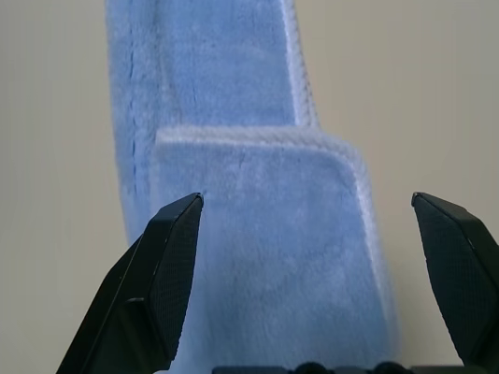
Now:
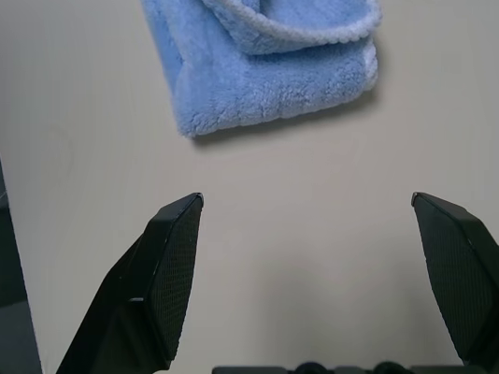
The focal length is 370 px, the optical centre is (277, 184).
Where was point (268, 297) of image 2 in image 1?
hidden
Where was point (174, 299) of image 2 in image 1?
on the gripper
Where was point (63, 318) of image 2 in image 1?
out of view
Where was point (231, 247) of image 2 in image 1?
hidden
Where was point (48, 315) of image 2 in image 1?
out of view
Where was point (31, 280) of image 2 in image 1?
out of view
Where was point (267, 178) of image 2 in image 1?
hidden
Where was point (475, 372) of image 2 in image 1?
on the gripper
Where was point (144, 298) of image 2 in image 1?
on the gripper
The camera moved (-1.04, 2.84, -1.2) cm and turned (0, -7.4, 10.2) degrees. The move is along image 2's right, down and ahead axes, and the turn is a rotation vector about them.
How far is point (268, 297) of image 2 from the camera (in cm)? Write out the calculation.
Match in image 1: hidden, so can't triangulate
Depth by eye ≈ 21.4 cm
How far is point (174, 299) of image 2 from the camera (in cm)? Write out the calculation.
Match in image 1: it moves with the camera, so can't triangulate
Depth by eye ≈ 9.6 cm
